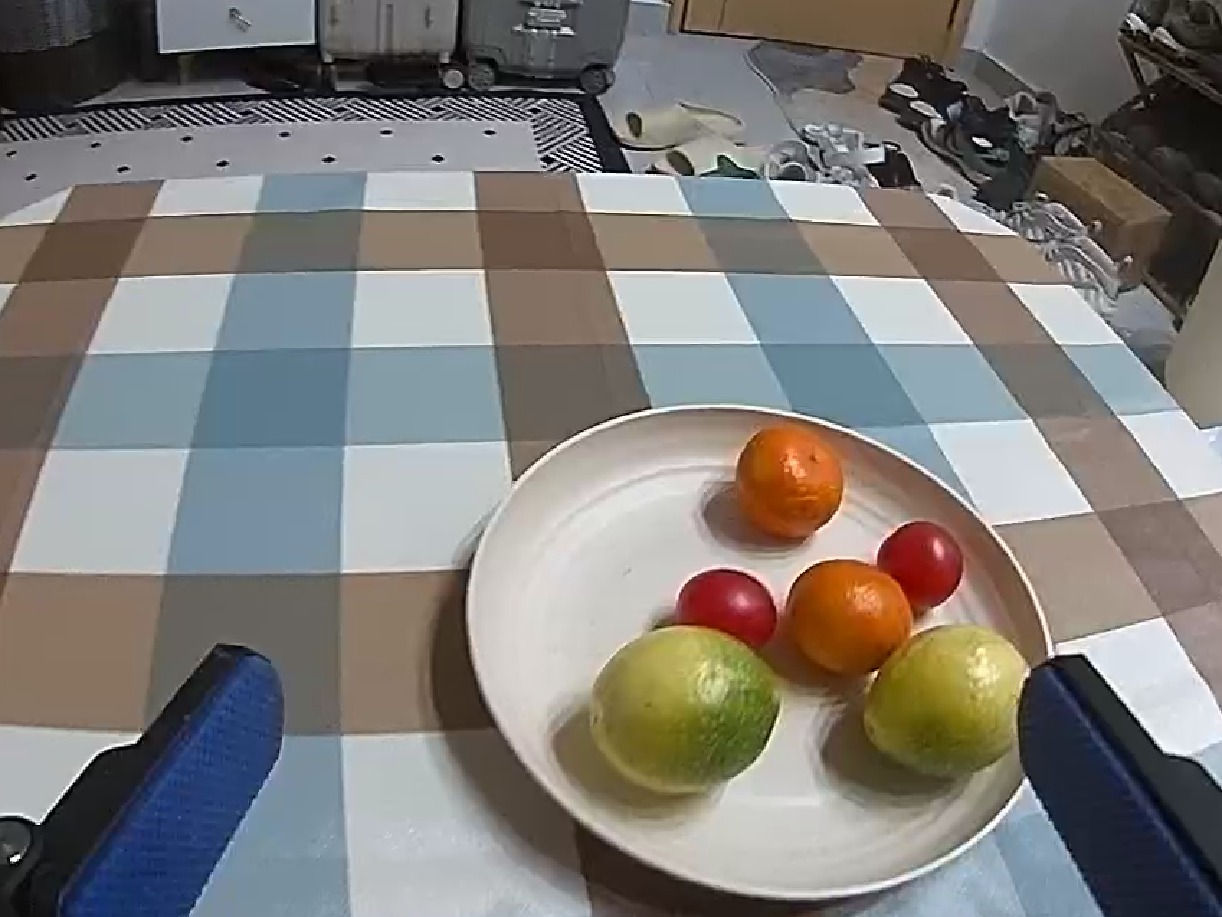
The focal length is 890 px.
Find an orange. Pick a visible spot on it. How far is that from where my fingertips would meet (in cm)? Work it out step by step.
Where the fingertips would meet: pixel (647, 629), depth ≈ 13.1 cm
Orange: pixel (845, 616), depth ≈ 32.4 cm
Forward = object depth - fingertip depth = 32.4 - 13.1 = 19.3 cm
Right of the fingertips ≈ 7.5 cm
Down from the fingertips ≈ 4.8 cm
Total distance = √(forward² + right² + down²) = √(19.3² + 7.5² + 4.8²) = 21.3 cm
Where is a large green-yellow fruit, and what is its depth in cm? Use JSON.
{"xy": [685, 701], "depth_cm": 26.7}
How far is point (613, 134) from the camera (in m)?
2.00
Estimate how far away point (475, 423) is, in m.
0.43
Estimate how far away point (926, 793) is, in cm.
30.2
